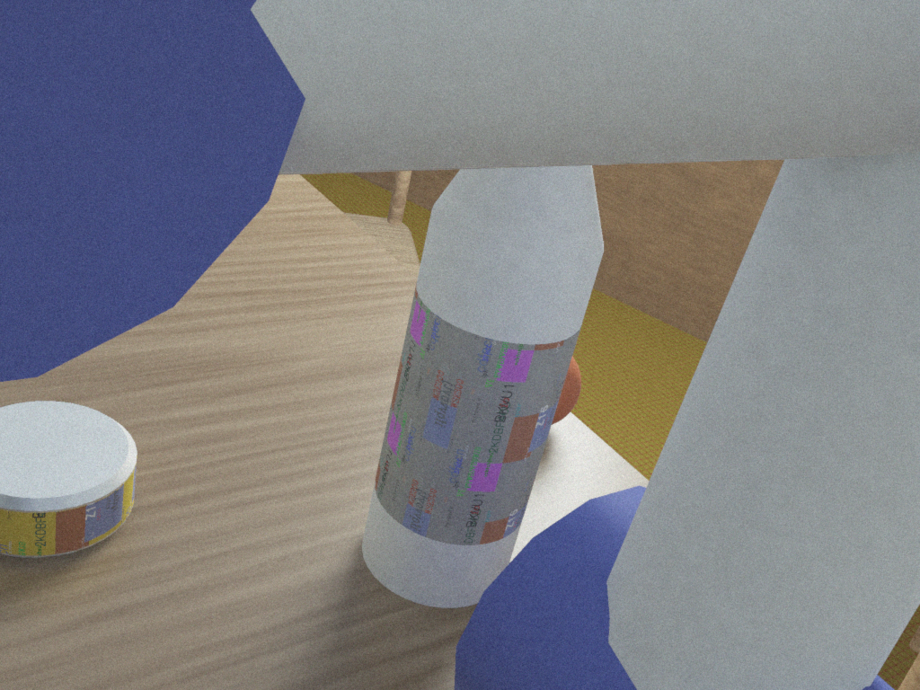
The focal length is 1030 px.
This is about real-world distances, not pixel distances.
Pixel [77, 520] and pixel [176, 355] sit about 192 mm from each other.
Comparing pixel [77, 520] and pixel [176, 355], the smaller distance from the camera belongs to pixel [77, 520].
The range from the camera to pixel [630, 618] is 301 mm.
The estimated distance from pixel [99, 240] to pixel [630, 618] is 201 mm.
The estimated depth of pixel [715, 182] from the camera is 2705 mm.
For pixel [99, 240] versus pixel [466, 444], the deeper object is pixel [466, 444].
